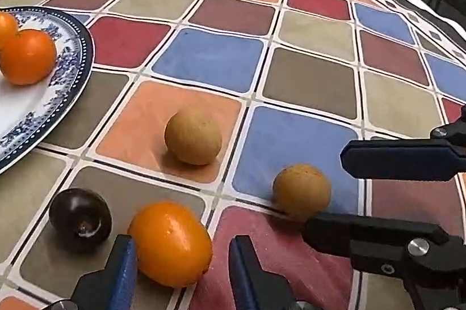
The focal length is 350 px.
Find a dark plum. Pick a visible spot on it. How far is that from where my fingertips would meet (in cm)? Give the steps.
Where the fingertips would meet: pixel (181, 247), depth ≈ 13.1 cm
Dark plum: pixel (80, 221), depth ≈ 13.0 cm
Ahead = object depth − fingertip depth = 13.0 − 13.1 = -0.1 cm
Right of the fingertips ≈ -3.9 cm
Down from the fingertips ≈ -1.0 cm
Total distance = √(ahead² + right² + down²) = √((-0.1)² + (-3.9)² + (-1.0)²) = 4.0 cm
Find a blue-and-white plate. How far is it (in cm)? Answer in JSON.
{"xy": [73, 67], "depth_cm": 20.8}
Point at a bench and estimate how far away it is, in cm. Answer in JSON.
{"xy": [328, 67], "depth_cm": 23.7}
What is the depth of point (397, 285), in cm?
13.1
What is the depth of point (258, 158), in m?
0.178
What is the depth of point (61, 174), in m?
0.170
